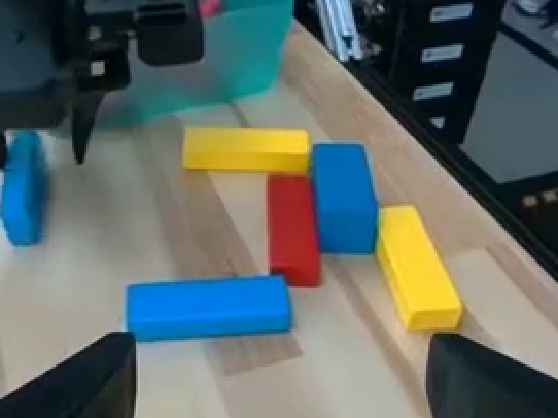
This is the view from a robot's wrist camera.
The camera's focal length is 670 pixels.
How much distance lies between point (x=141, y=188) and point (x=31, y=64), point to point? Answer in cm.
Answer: 14.3 cm
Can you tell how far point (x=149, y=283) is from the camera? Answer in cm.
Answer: The depth is 30.7 cm.
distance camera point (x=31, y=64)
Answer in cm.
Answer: Maybe 25.4 cm.
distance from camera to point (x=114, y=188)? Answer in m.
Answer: 0.388 m, roughly.
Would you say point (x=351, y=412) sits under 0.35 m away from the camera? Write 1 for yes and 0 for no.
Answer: 1
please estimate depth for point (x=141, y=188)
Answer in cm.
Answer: Estimated at 38.9 cm.
